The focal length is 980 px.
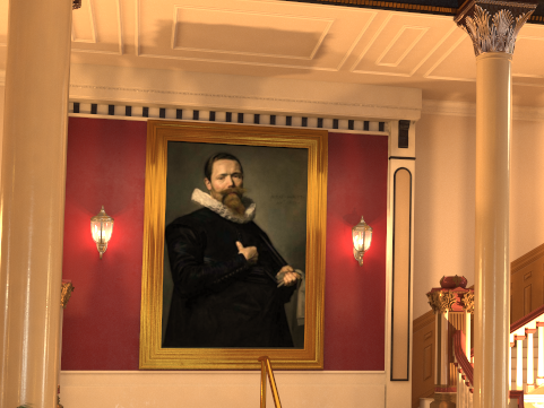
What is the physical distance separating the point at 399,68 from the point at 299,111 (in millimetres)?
1580

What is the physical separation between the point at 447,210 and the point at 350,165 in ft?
5.51

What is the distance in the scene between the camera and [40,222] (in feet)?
18.7

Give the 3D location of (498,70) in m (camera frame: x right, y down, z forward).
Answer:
(2.21, -1.31, 9.62)

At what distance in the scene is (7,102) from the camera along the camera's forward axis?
19.2ft

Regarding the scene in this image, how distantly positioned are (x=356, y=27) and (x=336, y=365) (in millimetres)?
4839

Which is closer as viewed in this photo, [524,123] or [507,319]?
[507,319]

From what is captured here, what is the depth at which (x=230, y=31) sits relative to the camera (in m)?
12.2

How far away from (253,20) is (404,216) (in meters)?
3.99

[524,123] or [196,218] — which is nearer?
[196,218]

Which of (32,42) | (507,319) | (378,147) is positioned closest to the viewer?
(32,42)

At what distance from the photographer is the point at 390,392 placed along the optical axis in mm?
13842

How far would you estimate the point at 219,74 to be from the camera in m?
14.0

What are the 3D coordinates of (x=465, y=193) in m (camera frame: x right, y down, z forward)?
(2.95, -0.16, 14.80)

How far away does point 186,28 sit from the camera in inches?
480

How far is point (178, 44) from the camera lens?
41.9ft

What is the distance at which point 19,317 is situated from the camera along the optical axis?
560 centimetres

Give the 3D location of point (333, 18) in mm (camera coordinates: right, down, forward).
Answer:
(701, -2128, 11598)

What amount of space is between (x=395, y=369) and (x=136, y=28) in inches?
230

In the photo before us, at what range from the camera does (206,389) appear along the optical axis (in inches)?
536

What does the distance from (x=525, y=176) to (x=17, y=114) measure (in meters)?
10.6

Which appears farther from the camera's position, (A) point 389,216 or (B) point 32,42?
(A) point 389,216

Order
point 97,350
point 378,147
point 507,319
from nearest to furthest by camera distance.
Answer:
point 507,319 → point 97,350 → point 378,147
